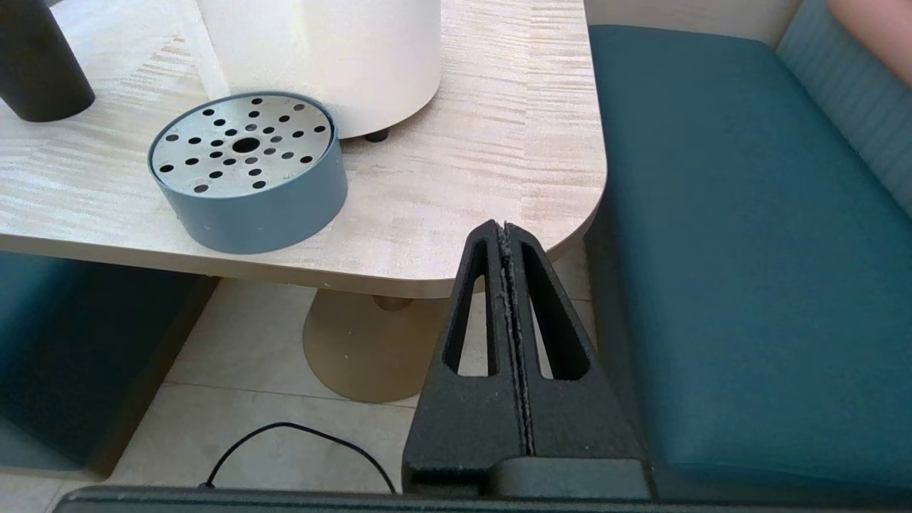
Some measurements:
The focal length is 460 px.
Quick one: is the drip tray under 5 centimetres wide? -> No
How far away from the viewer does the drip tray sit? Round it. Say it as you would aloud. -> Twenty-eight centimetres
